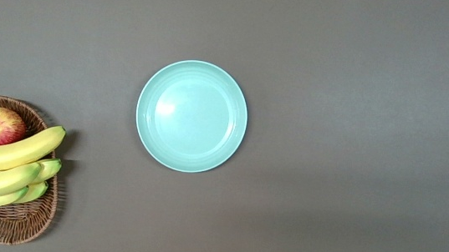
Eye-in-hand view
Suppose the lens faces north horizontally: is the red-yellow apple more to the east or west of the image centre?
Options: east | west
west
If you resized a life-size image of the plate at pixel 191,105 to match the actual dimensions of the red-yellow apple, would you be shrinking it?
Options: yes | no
yes
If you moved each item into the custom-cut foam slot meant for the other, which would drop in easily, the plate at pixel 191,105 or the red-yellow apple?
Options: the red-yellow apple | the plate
the red-yellow apple
